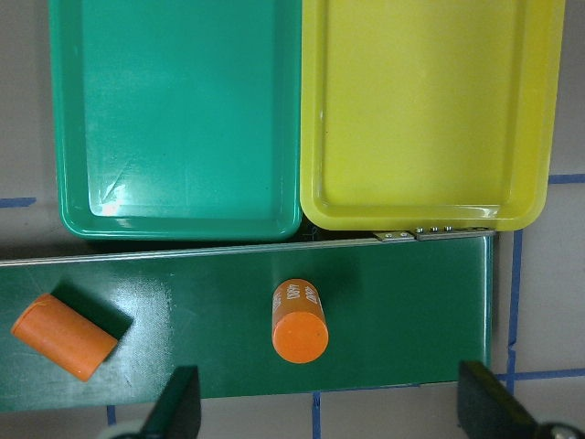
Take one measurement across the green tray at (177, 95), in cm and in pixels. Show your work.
Real span ≈ 24.8 cm
Opposite edges: (55, 119), (298, 119)
Span in pixels = 298 - 55 = 243 px
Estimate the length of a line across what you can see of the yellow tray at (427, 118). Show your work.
Real span ≈ 26.2 cm
Opposite edges: (302, 115), (553, 115)
Span in pixels = 553 - 302 = 251 px
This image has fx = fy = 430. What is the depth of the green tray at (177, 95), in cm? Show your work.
Depth = focal length · real span / span in pixels = 430 · 24.8 / 243 = 43.9 cm
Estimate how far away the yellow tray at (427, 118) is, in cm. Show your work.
Depth = focal length · real span / span in pixels = 430 · 26.2 / 251 = 44.9 cm
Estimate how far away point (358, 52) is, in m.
0.450
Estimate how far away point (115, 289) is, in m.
0.410
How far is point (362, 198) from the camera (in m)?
0.474
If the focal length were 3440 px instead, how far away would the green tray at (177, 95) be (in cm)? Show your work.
Depth = focal length · real span / span in pixels = 3440 · 24.8 / 243 = 351.1 cm
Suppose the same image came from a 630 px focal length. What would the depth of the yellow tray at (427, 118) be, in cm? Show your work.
Depth = focal length · real span / span in pixels = 630 · 26.2 / 251 = 65.8 cm
